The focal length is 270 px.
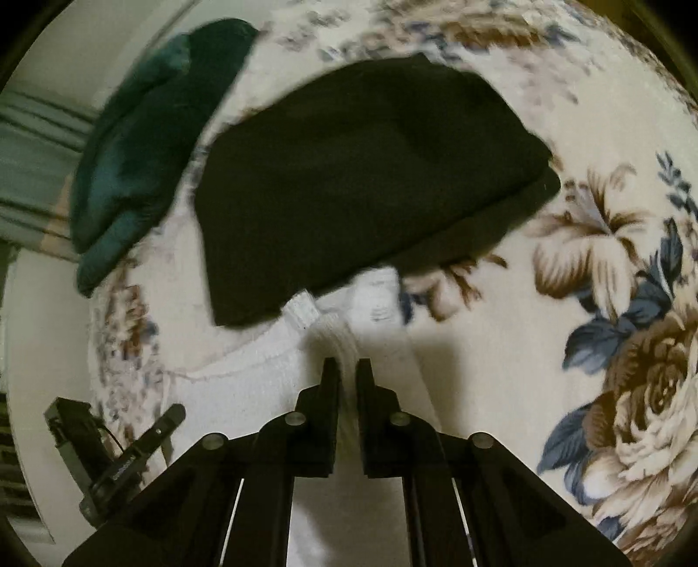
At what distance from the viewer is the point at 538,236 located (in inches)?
5.15

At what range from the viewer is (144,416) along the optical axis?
0.273 m

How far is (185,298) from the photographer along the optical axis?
24.1cm

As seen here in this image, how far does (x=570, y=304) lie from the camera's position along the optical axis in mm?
116

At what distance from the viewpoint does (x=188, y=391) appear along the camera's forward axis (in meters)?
0.212

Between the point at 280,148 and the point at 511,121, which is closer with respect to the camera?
the point at 511,121

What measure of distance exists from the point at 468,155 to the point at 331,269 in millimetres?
87

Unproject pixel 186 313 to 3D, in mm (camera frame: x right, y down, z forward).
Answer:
(-164, 18, 236)

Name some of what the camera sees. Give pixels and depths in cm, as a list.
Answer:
- dark green blanket [144,144]: 28.4 cm

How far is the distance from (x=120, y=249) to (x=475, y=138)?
0.629 meters

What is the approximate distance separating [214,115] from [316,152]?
40.0 cm

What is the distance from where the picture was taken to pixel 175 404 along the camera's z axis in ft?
0.718

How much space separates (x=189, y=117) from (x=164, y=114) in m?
0.051

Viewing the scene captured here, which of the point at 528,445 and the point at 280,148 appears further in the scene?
the point at 280,148

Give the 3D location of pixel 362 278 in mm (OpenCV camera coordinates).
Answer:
(7, -8, 129)

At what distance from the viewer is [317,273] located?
0.432ft

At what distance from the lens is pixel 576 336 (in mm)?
111

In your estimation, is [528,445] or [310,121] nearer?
[528,445]
